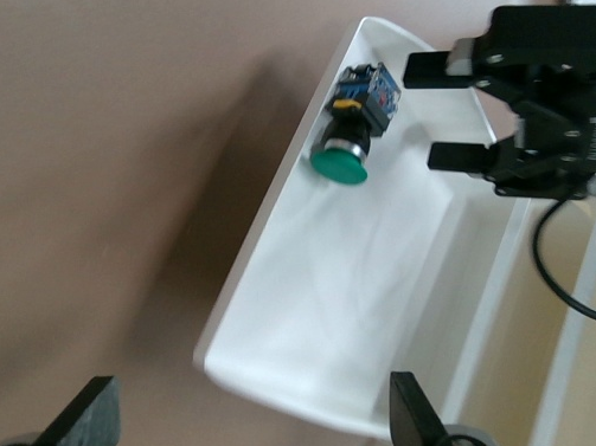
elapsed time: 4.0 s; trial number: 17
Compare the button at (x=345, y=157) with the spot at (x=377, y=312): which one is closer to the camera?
Closer: the button

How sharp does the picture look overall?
Slightly soft and grainy

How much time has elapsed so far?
The elapsed time is 4.0 s.

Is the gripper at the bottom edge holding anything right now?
No, its fingers are apart with nothing between them.

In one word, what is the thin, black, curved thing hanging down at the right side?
Cable

